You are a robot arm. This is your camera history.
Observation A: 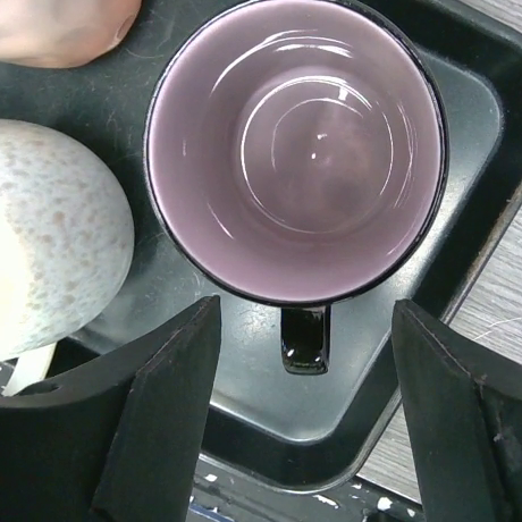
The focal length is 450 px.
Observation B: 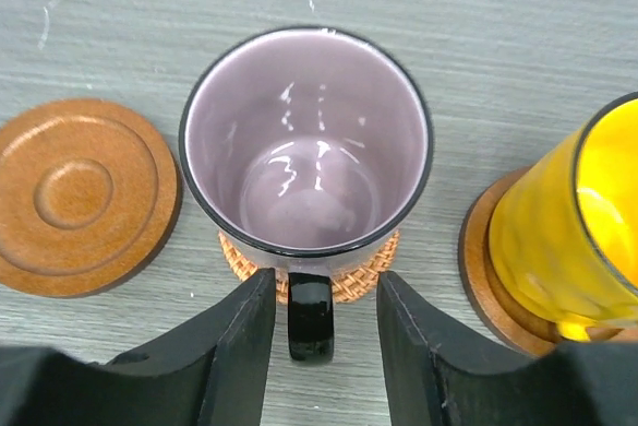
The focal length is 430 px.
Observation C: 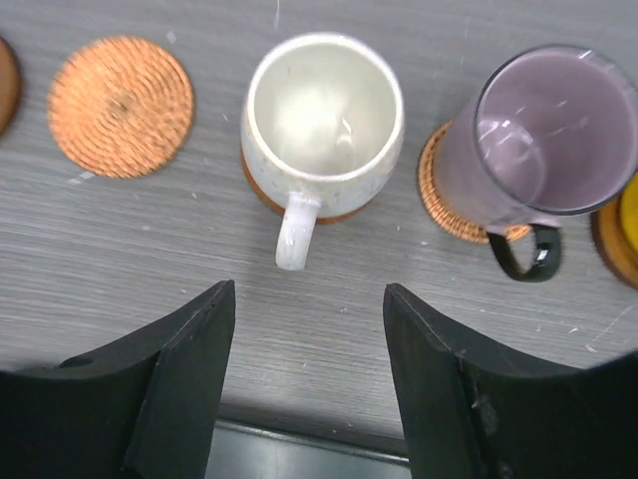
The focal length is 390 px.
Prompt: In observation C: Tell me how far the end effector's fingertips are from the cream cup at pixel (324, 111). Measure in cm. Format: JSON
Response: {"value_cm": 13.4}

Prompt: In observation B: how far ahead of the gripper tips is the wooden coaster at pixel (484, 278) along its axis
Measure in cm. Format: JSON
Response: {"value_cm": 4.1}

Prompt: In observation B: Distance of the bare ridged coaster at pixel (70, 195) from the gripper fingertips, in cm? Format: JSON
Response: {"value_cm": 16.0}

